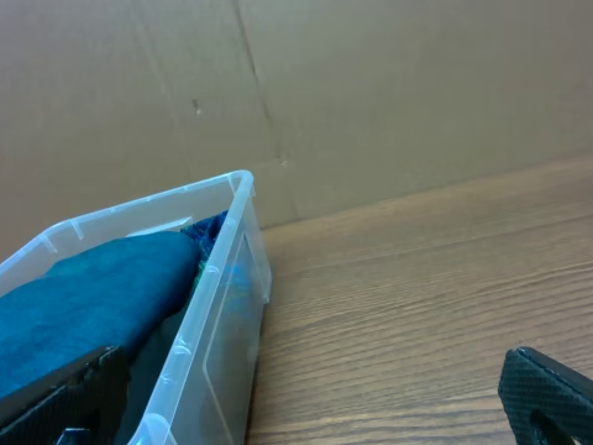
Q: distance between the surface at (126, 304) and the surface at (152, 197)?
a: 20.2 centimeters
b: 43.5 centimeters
a
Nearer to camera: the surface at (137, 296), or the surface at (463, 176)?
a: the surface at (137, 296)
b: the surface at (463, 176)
a
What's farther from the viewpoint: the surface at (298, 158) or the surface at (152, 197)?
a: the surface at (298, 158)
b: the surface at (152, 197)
a
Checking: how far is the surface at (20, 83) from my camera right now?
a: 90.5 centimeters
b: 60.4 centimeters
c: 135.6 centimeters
b
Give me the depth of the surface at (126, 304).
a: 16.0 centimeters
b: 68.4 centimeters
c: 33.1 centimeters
c
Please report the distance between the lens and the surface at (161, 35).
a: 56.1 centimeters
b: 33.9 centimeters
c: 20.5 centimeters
a
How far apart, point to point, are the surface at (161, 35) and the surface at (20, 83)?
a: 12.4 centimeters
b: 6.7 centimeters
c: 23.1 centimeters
c
